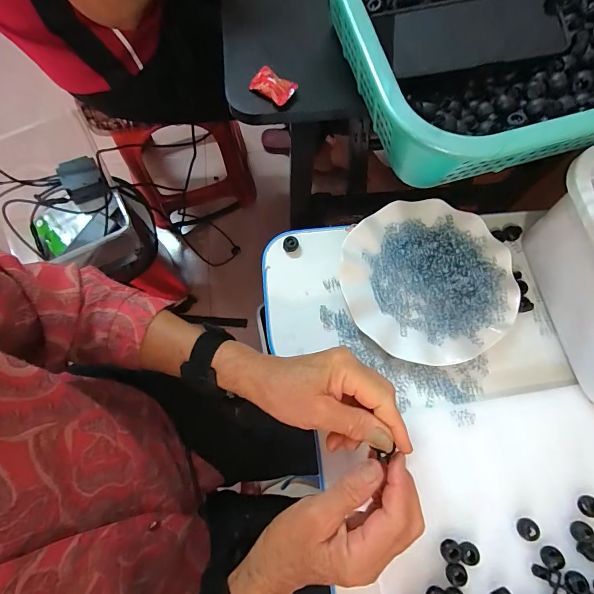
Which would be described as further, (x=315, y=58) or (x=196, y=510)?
(x=196, y=510)

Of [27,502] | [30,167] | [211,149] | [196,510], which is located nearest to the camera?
[27,502]

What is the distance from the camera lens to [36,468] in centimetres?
23.9

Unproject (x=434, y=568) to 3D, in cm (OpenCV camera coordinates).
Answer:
(12.4, 24.6, 33.1)

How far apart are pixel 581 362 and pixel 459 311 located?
12.9 cm

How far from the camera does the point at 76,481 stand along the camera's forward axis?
0.912ft

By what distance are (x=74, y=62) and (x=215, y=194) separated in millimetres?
486

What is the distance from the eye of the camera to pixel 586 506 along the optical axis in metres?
0.344

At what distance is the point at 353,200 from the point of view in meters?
0.624

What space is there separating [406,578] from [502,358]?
23.4 cm

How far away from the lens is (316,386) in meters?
0.278

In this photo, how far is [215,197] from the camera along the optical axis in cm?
106.4

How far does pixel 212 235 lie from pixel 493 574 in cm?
100.1

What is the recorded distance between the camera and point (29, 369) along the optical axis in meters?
0.231

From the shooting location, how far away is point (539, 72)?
31.9 centimetres

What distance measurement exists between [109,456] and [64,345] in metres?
0.103

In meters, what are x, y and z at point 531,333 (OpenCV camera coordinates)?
(0.256, 0.040, 0.402)

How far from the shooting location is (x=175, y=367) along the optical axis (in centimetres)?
32.3

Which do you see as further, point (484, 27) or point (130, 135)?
point (130, 135)

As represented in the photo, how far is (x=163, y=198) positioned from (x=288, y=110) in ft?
2.514

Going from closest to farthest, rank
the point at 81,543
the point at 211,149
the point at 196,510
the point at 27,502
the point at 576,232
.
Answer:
the point at 27,502
the point at 81,543
the point at 576,232
the point at 196,510
the point at 211,149

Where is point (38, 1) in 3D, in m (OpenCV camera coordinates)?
(-0.363, -0.413, 0.495)
